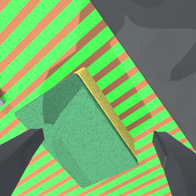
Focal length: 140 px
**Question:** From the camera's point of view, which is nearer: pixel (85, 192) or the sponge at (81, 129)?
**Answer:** sponge at (81, 129)

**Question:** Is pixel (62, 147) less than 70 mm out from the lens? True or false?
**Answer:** false

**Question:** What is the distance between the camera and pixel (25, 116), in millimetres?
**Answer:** 123

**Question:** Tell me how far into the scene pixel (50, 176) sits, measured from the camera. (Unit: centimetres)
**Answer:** 20

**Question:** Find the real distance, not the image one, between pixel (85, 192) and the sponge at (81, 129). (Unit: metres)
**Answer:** 0.14

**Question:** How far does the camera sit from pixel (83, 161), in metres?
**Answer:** 0.13

